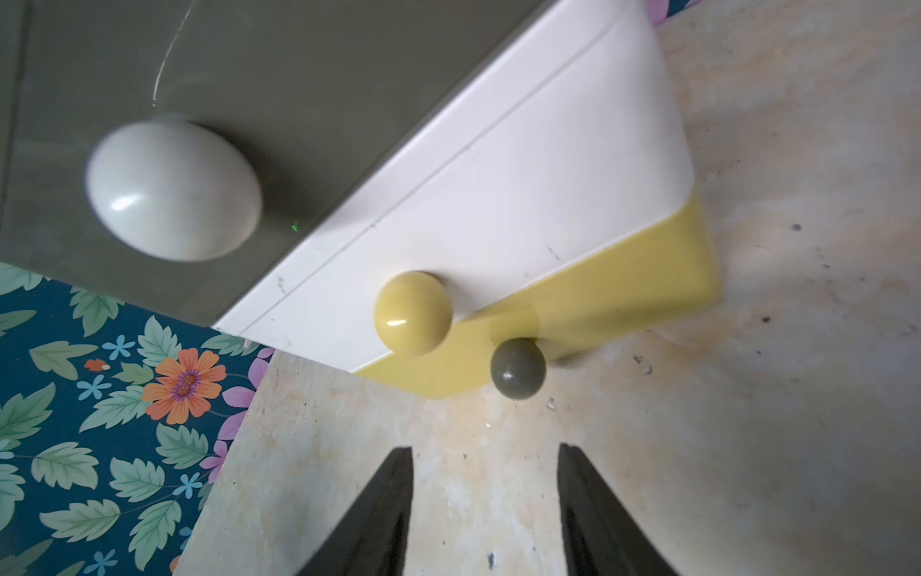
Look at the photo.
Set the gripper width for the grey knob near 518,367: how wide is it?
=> 2.7 cm.
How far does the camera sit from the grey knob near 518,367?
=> 15.5 cm.
